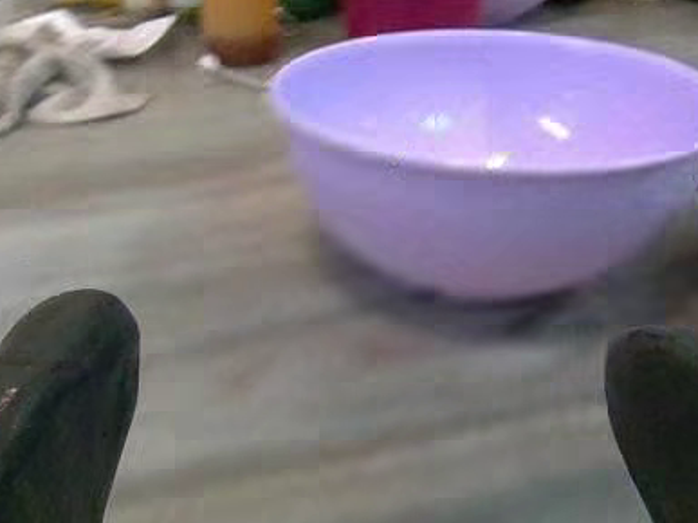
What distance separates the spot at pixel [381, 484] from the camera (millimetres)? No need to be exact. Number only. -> 178
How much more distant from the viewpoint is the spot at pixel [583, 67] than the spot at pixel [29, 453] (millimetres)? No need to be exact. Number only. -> 217
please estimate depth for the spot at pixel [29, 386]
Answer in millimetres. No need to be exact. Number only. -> 70
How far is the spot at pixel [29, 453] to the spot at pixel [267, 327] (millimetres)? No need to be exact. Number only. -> 170
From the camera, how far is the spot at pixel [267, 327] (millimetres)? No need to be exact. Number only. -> 234
